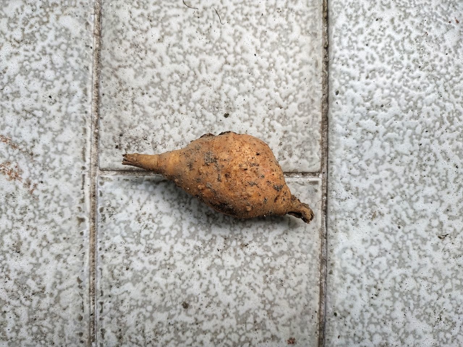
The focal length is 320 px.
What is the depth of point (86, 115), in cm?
16.4
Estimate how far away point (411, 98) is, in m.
0.169
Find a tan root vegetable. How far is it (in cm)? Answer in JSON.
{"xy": [228, 176], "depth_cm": 13.8}
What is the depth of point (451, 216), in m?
0.170
